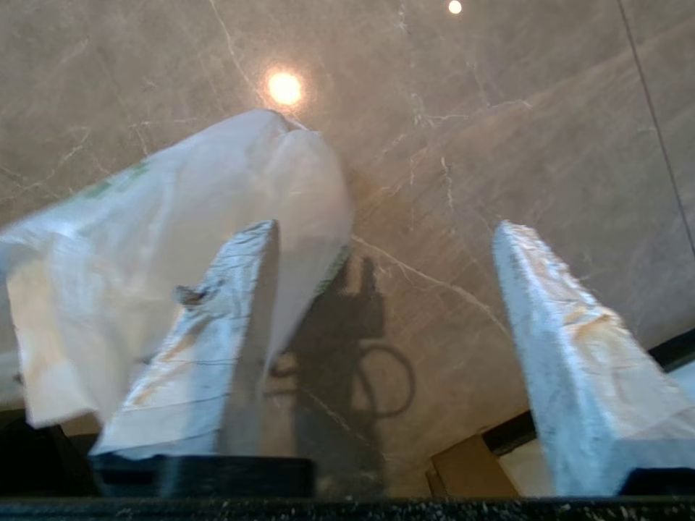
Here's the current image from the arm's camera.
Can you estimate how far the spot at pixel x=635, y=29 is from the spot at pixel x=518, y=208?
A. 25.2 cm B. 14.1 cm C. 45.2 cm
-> A. 25.2 cm
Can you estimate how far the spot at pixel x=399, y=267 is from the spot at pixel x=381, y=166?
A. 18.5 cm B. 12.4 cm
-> B. 12.4 cm
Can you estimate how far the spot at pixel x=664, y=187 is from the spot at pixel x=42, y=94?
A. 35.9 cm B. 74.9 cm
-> B. 74.9 cm
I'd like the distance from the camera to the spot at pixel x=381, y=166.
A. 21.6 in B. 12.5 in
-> A. 21.6 in
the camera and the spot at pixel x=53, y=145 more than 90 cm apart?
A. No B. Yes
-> A. No
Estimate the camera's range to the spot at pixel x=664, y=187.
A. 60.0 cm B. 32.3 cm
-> A. 60.0 cm
